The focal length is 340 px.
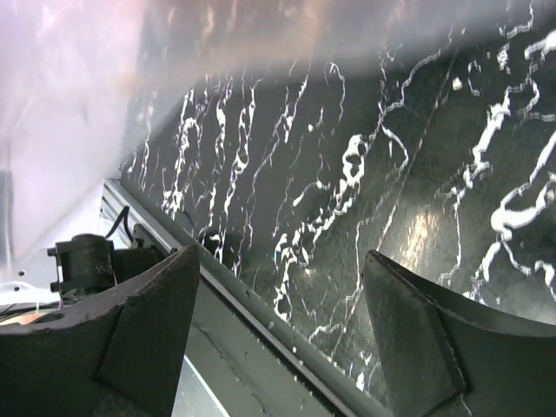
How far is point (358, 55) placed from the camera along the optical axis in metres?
0.30

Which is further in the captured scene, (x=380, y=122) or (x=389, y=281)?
(x=380, y=122)

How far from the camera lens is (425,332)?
0.279ft

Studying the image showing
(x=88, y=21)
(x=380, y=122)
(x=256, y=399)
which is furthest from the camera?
(x=88, y=21)

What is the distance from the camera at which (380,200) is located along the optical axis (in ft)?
0.93

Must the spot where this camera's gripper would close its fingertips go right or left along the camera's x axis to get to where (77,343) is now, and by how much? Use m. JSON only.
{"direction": "left", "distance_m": 0.037}

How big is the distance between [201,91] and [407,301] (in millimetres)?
451

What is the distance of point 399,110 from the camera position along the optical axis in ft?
0.89

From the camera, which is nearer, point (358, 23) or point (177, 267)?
point (177, 267)

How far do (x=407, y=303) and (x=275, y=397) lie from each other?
1.053ft

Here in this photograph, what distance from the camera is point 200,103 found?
1.574 feet

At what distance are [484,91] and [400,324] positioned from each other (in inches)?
7.81

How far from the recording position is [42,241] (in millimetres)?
719

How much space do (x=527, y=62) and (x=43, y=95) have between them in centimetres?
72.6

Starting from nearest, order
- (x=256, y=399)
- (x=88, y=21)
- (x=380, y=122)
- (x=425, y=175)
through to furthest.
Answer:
(x=425, y=175), (x=380, y=122), (x=256, y=399), (x=88, y=21)

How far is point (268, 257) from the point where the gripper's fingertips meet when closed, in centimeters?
23.1

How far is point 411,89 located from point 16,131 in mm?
684

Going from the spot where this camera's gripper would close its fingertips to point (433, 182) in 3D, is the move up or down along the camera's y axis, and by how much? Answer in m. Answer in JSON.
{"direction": "up", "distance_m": 0.041}

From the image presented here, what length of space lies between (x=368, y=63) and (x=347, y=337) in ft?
0.79

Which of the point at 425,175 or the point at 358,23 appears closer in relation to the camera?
the point at 425,175

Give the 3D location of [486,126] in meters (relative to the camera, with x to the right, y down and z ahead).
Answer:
(0.138, -0.058, 0.227)

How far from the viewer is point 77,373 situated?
0.208ft

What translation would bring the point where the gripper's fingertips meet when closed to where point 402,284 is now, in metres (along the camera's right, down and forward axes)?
(0.038, 0.002, -0.047)

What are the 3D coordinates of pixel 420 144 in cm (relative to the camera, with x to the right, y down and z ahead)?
(10.6, -5.2, 25.9)

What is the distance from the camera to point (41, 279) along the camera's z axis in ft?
1.37

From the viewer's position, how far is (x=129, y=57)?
0.67 m

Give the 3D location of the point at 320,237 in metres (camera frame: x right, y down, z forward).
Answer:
(0.037, 0.024, 0.327)
